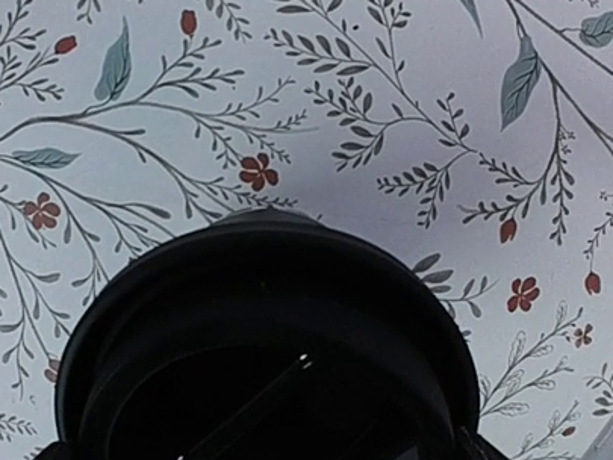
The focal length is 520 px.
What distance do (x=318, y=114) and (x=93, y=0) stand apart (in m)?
0.100

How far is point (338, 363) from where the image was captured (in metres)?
0.080

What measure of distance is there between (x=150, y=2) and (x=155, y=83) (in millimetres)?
32

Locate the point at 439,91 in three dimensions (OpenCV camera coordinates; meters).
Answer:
(0.053, -0.054, 0.194)

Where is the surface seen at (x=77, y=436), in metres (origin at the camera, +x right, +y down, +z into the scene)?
(-0.044, 0.041, 0.089)

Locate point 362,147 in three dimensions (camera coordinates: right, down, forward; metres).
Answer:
(0.022, -0.031, 0.196)

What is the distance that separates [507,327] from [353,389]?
0.160m

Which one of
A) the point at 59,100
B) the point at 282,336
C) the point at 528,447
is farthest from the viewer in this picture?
the point at 528,447

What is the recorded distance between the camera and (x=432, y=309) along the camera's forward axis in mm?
91

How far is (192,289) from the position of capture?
0.280ft

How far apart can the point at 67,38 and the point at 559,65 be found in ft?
0.667

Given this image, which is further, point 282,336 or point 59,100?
point 59,100

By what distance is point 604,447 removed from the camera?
9.54 inches

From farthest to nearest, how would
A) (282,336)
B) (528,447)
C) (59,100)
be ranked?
(528,447), (59,100), (282,336)

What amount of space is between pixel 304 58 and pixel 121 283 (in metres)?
0.127

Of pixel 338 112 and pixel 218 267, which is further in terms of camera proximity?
pixel 338 112

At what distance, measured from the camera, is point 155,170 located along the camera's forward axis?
0.627 feet

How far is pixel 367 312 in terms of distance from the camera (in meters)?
0.085

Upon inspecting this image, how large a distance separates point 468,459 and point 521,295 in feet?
0.462

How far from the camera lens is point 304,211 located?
0.654 feet

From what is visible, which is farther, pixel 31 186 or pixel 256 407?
pixel 31 186

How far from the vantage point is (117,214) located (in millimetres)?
193

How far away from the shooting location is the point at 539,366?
0.738 feet
